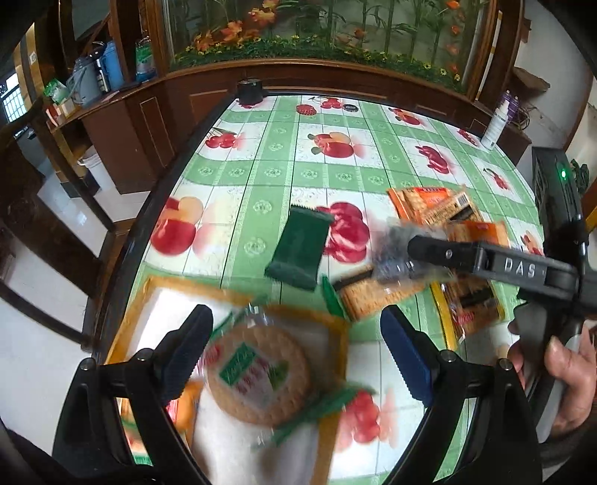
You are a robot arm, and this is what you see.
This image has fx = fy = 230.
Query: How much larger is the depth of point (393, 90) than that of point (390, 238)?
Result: Around 71.7 centimetres.
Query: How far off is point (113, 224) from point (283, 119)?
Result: Around 59.5 centimetres.
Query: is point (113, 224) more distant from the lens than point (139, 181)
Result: No.
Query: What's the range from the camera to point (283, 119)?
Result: Around 40.1 centimetres.
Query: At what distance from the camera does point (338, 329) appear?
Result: Around 15.7 centimetres.
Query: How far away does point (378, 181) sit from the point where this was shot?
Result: Around 30.6 centimetres.
